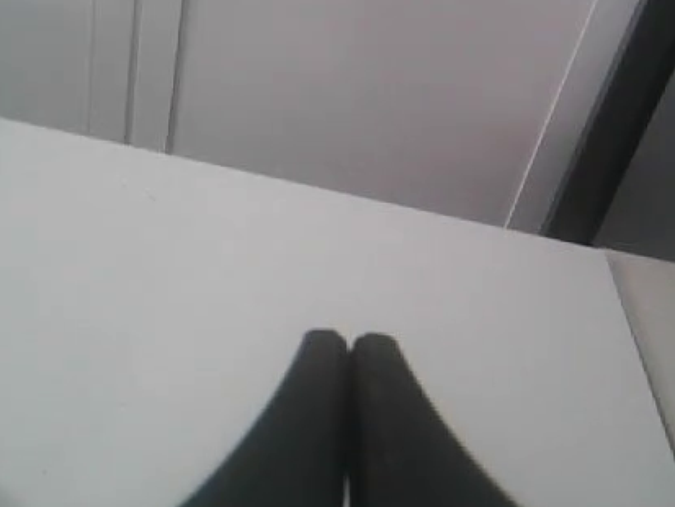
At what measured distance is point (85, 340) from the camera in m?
0.554

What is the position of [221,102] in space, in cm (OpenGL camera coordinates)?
(-16.3, 21.1, -111.6)

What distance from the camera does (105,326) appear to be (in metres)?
0.568

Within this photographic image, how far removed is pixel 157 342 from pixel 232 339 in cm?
5.2

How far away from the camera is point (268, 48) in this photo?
3.465ft

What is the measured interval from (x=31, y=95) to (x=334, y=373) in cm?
115.9

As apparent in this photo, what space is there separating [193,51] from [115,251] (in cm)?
52.1

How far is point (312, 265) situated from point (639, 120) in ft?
1.905

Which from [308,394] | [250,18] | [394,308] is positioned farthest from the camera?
[250,18]

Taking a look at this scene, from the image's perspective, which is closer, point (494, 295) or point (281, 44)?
point (494, 295)

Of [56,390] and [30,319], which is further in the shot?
[30,319]

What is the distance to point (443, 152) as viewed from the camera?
112.2 cm

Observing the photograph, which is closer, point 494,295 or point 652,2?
point 494,295

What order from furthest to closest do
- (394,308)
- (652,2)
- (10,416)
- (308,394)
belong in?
1. (652,2)
2. (394,308)
3. (10,416)
4. (308,394)

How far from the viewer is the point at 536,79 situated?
1045 mm

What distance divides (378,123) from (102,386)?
66.7cm

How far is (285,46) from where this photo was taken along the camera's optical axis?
1.052 meters

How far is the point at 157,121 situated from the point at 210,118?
0.259ft

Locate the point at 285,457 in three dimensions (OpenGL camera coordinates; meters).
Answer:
(-0.005, -0.020, -0.084)

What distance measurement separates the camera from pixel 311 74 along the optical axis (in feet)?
3.515

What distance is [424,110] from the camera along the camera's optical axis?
1085 mm

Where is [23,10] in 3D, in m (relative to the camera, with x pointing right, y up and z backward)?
(-0.420, 0.325, -1.066)

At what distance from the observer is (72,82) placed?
1127 mm
